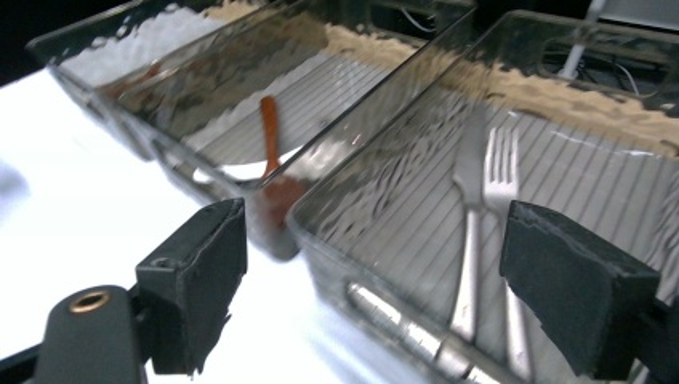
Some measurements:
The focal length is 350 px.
- the spot at pixel <426, 268> observed depth: 0.218 meters
- point-to-point distance the spot at pixel <434, 248>–the spot at pixel <92, 56>: 0.410 meters
- lens-to-spot at pixel <178, 312> distance: 0.062 meters
- which nearer the spot at pixel <423, 112> or the spot at pixel <122, 39>: the spot at pixel <423, 112>
- depth at the spot at pixel <396, 183>: 0.248 meters
- the spot at pixel <434, 248> depth estimate: 0.226 meters
